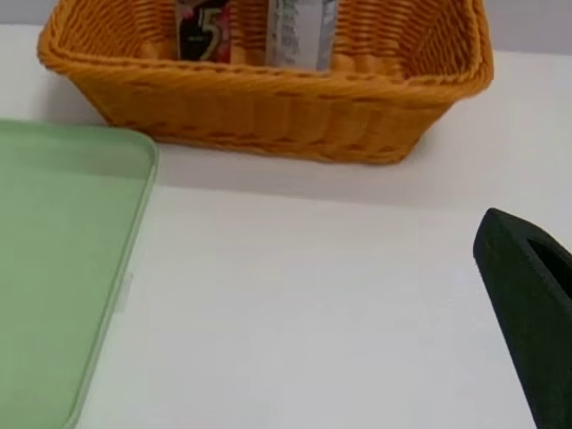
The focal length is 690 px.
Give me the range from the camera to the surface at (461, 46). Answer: 485 mm
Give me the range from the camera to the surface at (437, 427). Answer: 365 mm
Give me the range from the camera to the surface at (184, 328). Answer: 395 mm
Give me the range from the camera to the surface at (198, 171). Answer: 494 mm
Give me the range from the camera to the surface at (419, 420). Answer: 367 mm
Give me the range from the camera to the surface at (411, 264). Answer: 446 mm
